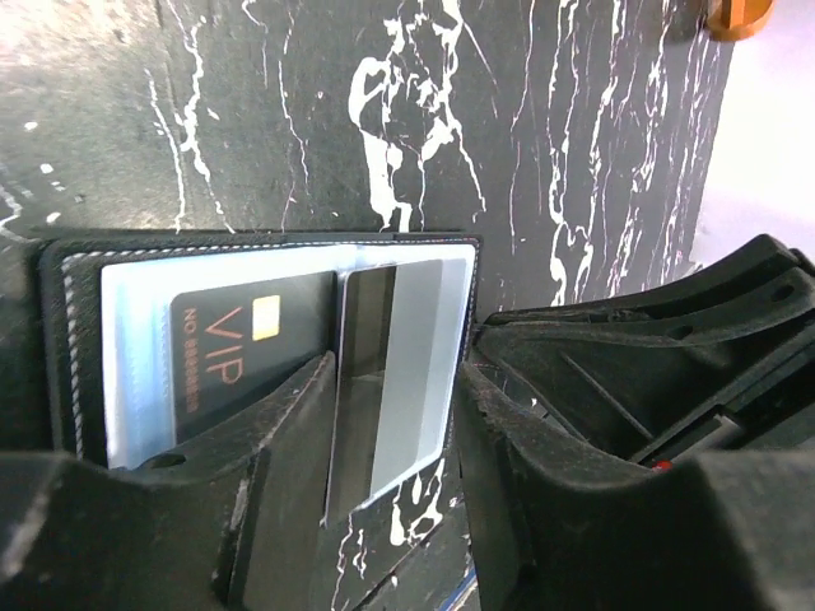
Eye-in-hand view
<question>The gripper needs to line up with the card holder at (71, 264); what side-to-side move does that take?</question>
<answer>Left: 6.2 centimetres</answer>
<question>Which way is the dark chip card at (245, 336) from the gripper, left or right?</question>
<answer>Left</answer>
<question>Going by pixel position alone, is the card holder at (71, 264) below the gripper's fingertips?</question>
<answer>No</answer>
